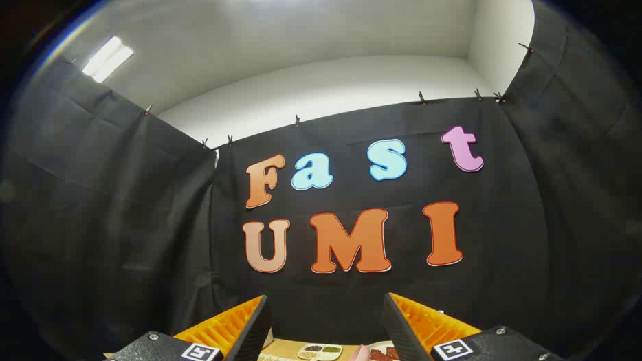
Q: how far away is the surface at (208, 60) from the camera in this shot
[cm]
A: 176.3
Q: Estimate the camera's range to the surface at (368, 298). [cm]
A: 76.6
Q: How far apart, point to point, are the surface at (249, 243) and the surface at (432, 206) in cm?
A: 88.2
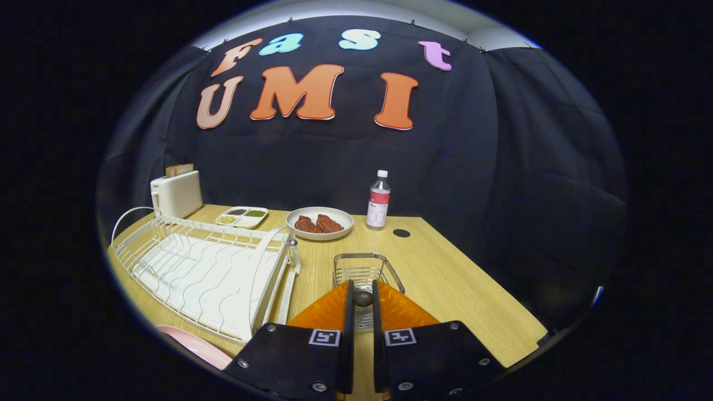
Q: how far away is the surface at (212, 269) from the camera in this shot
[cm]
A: 22.8
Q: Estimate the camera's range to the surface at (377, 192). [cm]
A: 48.6
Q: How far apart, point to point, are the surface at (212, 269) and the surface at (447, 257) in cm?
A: 50.0
